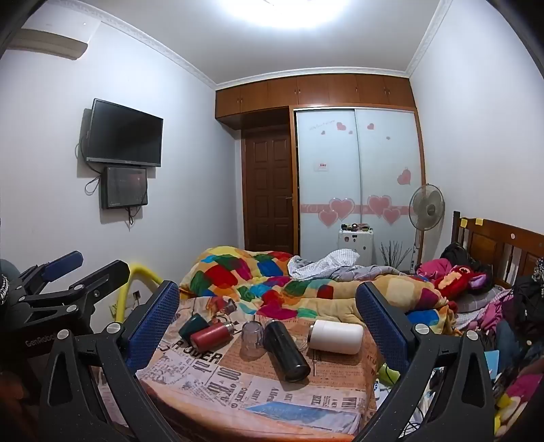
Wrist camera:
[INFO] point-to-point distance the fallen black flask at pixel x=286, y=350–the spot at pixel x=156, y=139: 1.78 m
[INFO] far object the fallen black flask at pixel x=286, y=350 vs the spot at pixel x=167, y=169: the spot at pixel x=167, y=169
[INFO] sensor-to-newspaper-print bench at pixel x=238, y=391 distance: 0.37 m
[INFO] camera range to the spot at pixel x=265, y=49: 1.66 m
